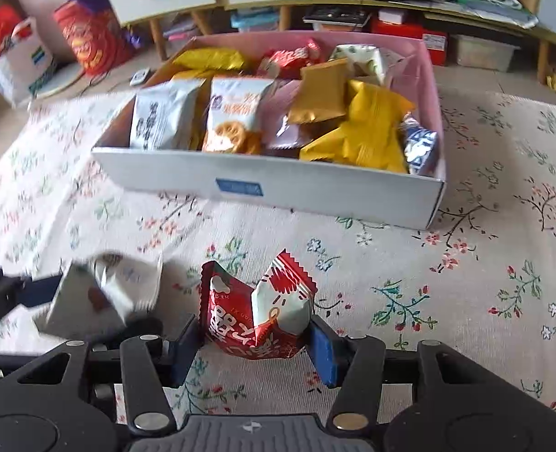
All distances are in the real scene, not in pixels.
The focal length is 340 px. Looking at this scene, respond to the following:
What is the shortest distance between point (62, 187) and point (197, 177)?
174 mm

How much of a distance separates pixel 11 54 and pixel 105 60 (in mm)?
496

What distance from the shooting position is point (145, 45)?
106.2cm

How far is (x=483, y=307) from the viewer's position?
0.564 ft

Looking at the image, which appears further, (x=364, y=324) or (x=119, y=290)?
(x=364, y=324)

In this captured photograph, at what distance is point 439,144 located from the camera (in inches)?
7.31

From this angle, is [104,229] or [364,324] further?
[104,229]

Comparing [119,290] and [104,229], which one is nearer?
[119,290]

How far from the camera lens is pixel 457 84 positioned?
2.673 ft

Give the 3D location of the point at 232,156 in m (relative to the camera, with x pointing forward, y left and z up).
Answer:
(0.199, 0.027, 0.042)

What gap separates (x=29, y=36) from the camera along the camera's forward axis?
40.63 inches

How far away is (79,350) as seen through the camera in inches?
3.04

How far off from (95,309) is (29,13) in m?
1.832

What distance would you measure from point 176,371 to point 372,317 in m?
0.123

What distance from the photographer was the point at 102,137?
0.242 metres

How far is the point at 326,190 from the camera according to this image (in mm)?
200

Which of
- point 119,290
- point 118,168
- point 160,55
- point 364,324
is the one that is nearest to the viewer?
point 119,290

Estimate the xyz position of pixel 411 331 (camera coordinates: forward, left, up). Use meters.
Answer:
(0.172, -0.075, -0.058)

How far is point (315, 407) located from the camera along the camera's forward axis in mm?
155

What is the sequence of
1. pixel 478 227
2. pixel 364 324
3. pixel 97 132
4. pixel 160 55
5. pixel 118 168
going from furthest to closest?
pixel 160 55 > pixel 97 132 > pixel 118 168 > pixel 478 227 > pixel 364 324

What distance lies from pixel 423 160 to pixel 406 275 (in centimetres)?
6.8

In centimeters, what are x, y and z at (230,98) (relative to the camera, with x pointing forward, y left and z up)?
(22.5, 3.2, 9.0)

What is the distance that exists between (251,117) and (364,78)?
4.42 inches
